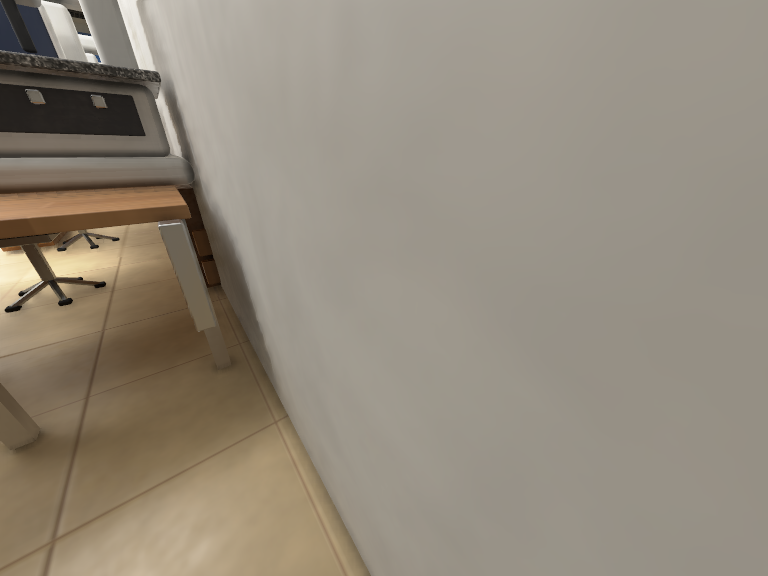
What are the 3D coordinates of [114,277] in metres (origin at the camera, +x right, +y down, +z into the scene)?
(-2.195, -0.086, 2.201)

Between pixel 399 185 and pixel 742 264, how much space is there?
18.4 cm

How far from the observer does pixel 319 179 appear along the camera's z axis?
1.071 ft

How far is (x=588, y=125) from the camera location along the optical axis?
0.116 m

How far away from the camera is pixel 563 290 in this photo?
14.2 cm

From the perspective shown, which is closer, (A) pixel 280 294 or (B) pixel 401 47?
(B) pixel 401 47

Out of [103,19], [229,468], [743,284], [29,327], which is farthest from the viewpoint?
[29,327]

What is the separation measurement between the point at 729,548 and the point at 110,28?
2.418 metres

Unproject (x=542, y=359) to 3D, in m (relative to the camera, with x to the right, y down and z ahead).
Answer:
(0.095, 0.043, 0.162)

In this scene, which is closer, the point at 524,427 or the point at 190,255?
the point at 524,427

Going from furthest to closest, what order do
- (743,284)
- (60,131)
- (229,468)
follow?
(60,131)
(229,468)
(743,284)

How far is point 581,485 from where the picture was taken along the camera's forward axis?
164mm

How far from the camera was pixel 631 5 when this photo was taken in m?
0.098

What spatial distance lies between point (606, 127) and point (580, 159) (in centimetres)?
1.4

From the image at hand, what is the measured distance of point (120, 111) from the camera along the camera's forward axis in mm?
1199

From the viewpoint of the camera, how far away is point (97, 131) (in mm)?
1180

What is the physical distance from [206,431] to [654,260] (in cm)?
133.0

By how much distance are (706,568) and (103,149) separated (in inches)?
76.16

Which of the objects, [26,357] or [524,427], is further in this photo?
[26,357]

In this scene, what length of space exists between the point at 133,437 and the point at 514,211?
144.5 cm

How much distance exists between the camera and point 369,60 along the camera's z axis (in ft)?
0.682

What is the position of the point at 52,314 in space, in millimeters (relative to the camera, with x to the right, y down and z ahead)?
(-2102, 168, 1713)

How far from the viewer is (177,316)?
1714 mm
